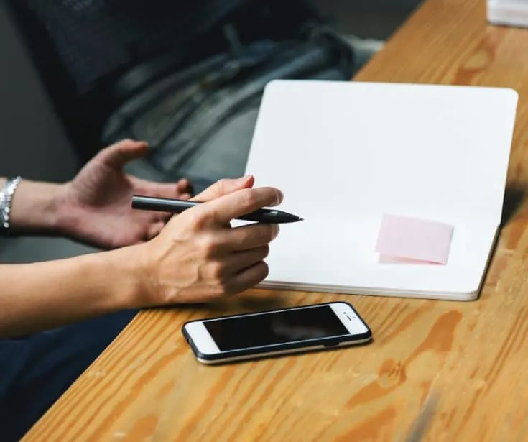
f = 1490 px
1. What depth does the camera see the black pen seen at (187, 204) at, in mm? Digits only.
1187
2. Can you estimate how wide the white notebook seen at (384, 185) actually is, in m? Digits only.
0.215
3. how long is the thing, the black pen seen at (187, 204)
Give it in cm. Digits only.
13.5
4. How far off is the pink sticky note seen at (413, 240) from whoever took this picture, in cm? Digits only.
119.8
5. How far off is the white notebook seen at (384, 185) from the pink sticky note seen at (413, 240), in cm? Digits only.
6.8
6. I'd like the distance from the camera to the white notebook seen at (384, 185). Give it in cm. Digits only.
124.5
